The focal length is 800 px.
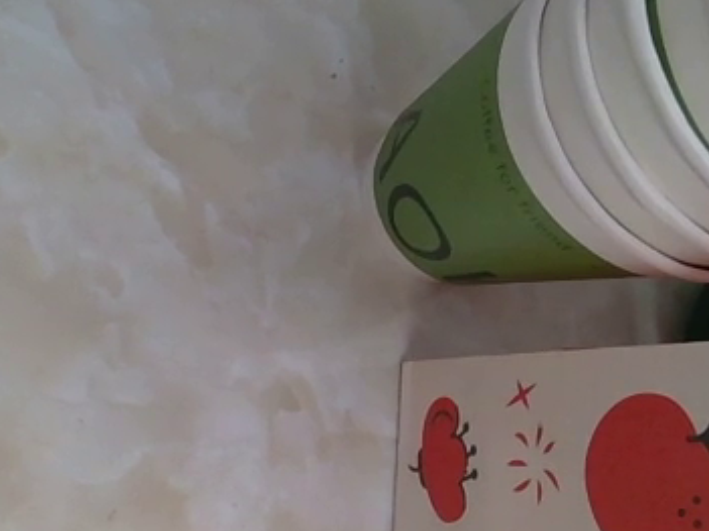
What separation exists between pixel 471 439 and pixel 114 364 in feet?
0.357

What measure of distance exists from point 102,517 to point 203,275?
8.1 centimetres

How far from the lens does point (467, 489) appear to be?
0.231 m

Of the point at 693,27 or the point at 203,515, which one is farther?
the point at 203,515

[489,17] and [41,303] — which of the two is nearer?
[41,303]

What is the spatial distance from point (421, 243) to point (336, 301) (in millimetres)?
37

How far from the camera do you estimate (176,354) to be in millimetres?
244

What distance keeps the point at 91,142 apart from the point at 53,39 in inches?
1.35

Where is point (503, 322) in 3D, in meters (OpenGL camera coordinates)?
(0.055, -0.021, -0.301)

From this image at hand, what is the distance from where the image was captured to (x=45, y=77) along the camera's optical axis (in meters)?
0.240

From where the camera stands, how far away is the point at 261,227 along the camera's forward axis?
0.264m

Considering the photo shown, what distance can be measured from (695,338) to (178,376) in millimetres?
202

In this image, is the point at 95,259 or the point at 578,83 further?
the point at 95,259

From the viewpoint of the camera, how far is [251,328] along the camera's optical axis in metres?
0.256

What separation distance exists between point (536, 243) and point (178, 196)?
11.2cm

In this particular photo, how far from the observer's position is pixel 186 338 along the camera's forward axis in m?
0.246

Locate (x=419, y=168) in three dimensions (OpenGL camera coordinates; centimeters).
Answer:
(1.8, 2.8, -23.7)

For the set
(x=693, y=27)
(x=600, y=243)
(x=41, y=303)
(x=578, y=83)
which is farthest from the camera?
(x=41, y=303)

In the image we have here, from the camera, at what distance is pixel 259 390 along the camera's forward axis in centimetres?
25.4

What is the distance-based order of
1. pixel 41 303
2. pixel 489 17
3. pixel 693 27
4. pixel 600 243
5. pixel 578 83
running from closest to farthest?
pixel 693 27
pixel 578 83
pixel 600 243
pixel 41 303
pixel 489 17

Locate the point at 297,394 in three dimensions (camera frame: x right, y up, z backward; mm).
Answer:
(-19, -43, -259)

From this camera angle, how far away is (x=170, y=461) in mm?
237

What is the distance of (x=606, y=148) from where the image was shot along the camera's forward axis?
16.9 cm
